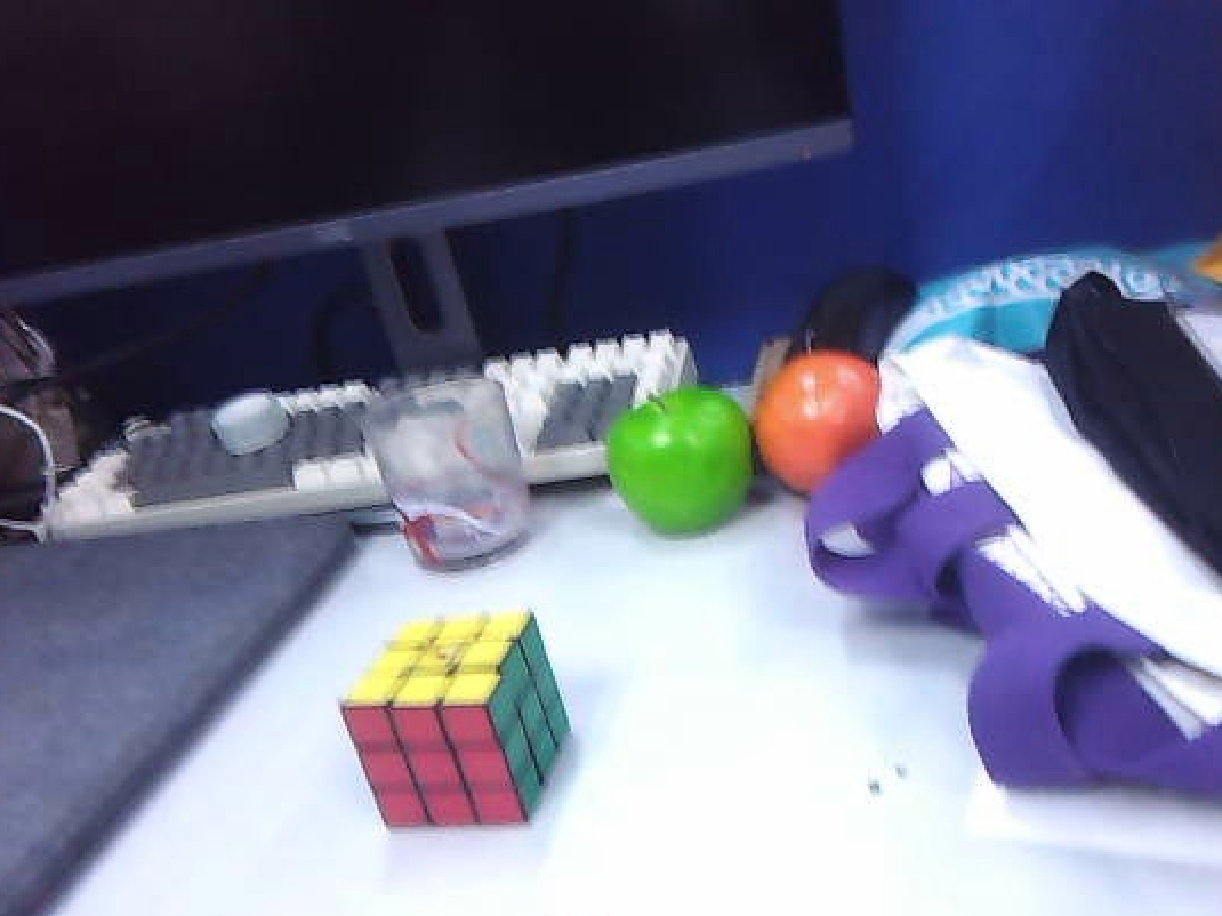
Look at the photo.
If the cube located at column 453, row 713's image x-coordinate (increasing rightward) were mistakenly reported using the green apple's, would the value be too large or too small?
Too large
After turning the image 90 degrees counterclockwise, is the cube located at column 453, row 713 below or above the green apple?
Below
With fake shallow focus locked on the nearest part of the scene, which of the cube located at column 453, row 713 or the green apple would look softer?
The green apple
